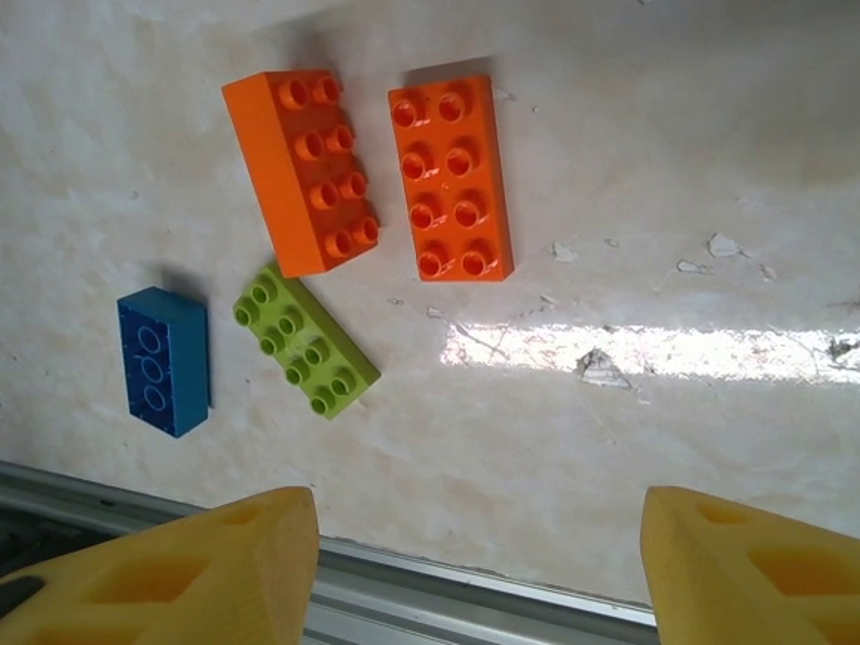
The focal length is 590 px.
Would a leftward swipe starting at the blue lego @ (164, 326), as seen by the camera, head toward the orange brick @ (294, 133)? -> no
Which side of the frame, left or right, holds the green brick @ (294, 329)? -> left
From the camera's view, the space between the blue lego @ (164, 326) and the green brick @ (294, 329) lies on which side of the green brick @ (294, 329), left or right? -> left
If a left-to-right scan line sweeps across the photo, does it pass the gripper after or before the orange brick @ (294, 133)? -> after
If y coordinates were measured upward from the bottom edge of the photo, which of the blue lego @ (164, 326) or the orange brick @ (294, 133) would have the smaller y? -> the blue lego
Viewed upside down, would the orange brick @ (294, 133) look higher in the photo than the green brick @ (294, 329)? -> no
